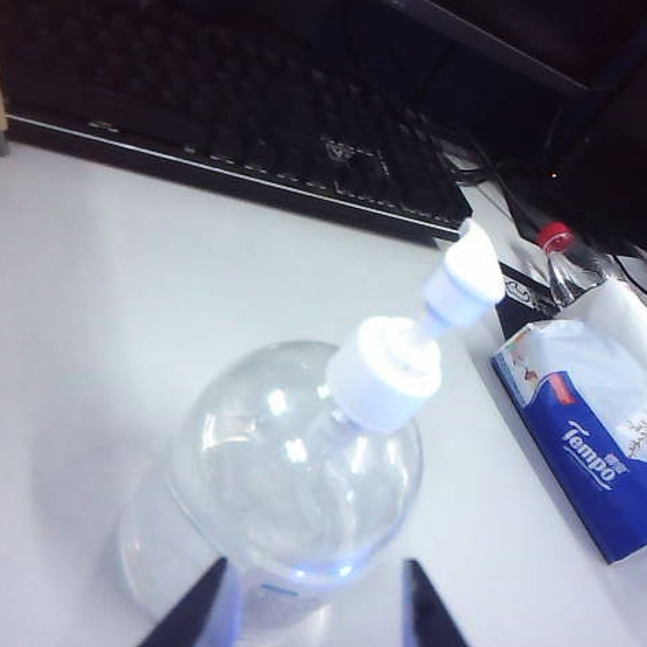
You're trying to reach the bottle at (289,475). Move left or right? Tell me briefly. Left, no doubt.
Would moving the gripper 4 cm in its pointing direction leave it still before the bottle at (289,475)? Yes.
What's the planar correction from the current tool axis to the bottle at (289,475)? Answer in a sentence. It's 1.8 cm left and 5.0 cm down.
